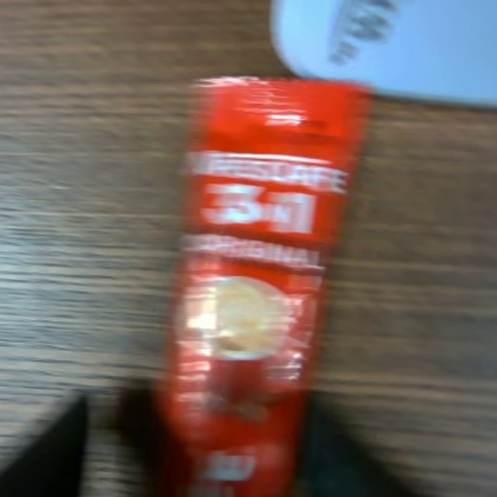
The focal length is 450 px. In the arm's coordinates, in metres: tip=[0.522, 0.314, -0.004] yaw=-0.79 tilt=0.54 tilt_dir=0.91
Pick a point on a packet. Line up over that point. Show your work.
Packet: at (275, 142)
Spot straight below the gripper: (195, 411)
Gap right in the image ≈ 0.018 m
Gap up in the image ≈ 0.058 m
Image right, in the arm's axes = (cos(yaw), sin(yaw)) = (cos(-0.79), sin(-0.79)) = (0.704, -0.710)
Image up, in the arm's axes = (-sin(yaw), cos(yaw)) = (0.710, 0.704)
Move = gap right × image right + gap up × image up = 0.018 × (0.704, -0.710) + 0.058 × (0.710, 0.704) = (0.054, 0.028) m
New position = tip + move = (0.522, 0.314) + (0.054, 0.028) = (0.576, 0.342) m
Distance to move = √(0.054² + 0.028²) = 0.061 m
Lined up before the move (within 0.02 m)? 0.061 ≥ 0.02, so no
